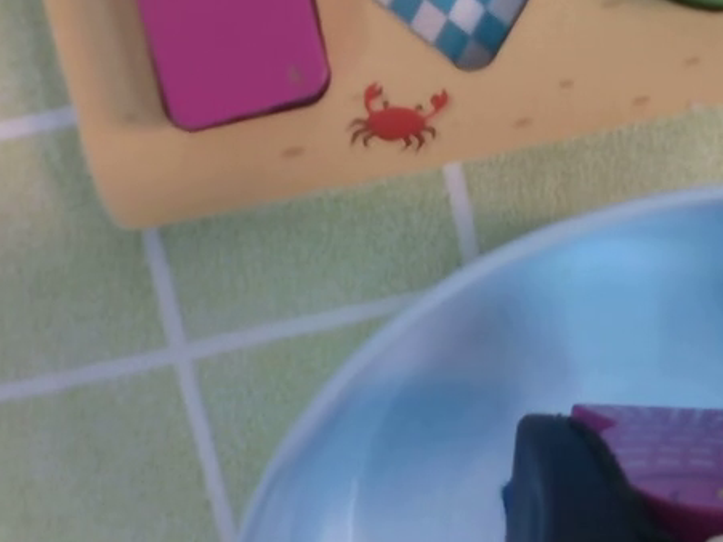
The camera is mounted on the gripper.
1. At what distance from the camera does point (10, 345) appear, in inches? Roughly is fine. Just the number.
6
2. Not the pixel distance, the real one: how far is point (459, 348) from point (472, 170), in inches? Roughly is fine. Just the number.
1
3. Which of point (459, 348) or point (552, 494) is the shorter distance from the camera?
point (552, 494)
